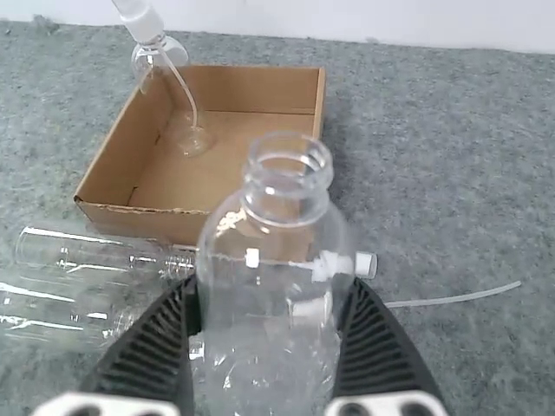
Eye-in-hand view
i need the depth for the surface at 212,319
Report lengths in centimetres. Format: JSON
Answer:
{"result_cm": 12.0}
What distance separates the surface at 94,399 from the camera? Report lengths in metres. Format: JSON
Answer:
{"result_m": 0.074}
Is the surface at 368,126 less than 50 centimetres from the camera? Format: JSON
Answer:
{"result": true}
